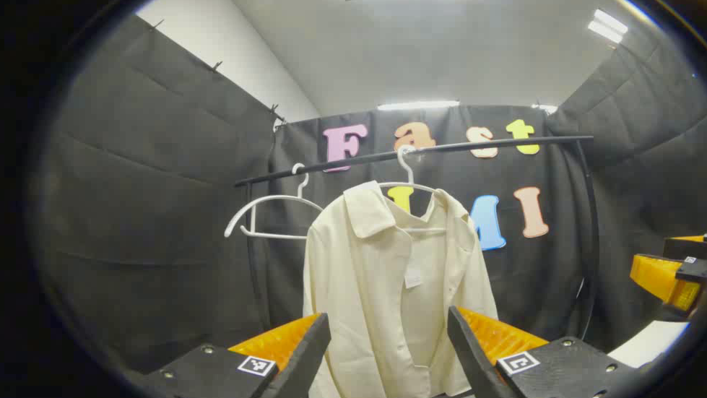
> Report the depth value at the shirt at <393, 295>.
About 364 mm from the camera.
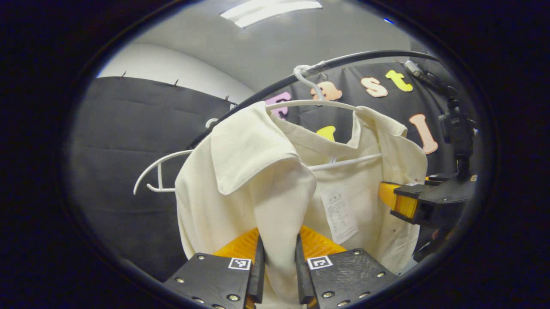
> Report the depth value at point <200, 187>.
About 113 mm from the camera.
